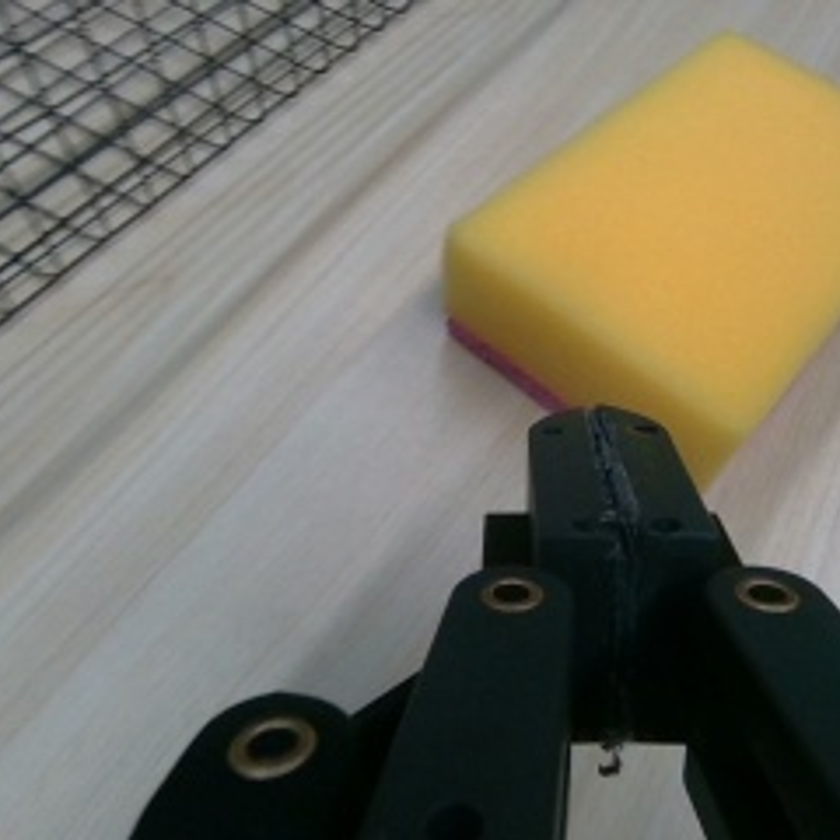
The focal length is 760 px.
Q1. What's the actual width across the yellow rectangular foam sponge (inches)? No need to be exact. Tell me briefly.
A1. Just about 3 inches.

Q2. From where this photo was taken, how far away is the yellow rectangular foam sponge (inches)? No need to be exact. Tell me briefly.
A2. About 6 inches.

